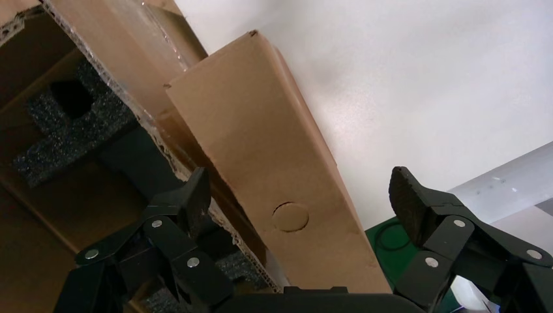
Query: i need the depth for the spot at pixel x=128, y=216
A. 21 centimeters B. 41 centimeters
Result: B.
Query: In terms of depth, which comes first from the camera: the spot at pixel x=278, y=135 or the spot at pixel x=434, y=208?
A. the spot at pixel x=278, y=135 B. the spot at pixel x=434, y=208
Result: B.
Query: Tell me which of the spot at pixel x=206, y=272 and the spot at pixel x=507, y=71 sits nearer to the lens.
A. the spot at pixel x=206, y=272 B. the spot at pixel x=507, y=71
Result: A.
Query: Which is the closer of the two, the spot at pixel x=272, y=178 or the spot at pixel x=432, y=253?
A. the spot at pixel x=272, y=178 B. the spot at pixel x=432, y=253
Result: B.
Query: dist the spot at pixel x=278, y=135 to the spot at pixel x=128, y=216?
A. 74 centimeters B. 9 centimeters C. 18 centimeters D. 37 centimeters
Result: D.
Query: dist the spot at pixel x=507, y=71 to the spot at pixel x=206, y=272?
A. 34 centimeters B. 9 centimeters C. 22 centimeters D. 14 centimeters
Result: A.
